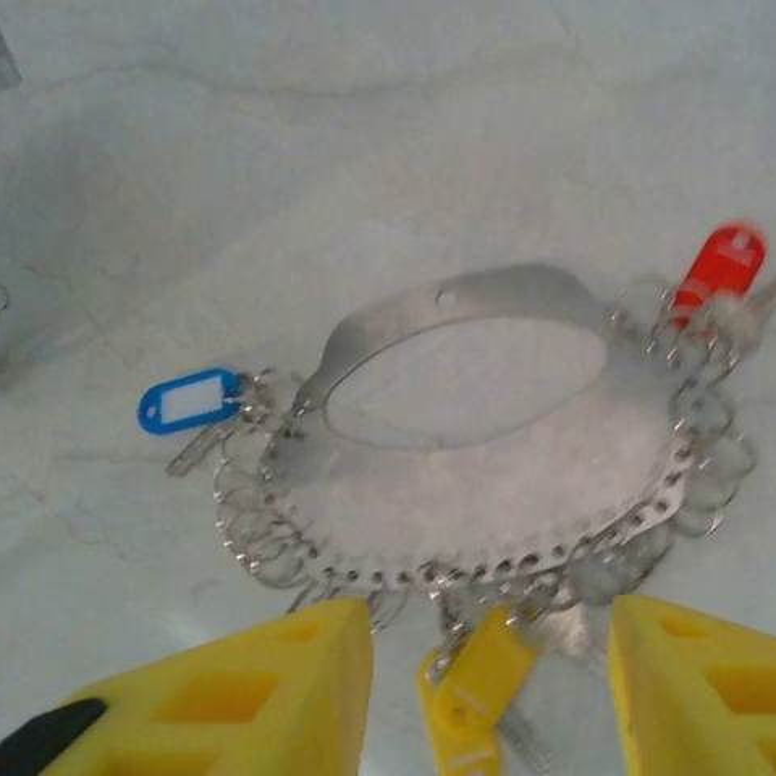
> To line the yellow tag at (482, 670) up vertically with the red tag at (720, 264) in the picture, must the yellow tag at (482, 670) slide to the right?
yes
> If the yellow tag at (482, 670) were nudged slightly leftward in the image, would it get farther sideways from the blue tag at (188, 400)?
no
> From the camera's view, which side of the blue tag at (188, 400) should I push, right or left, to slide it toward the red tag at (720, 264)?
left
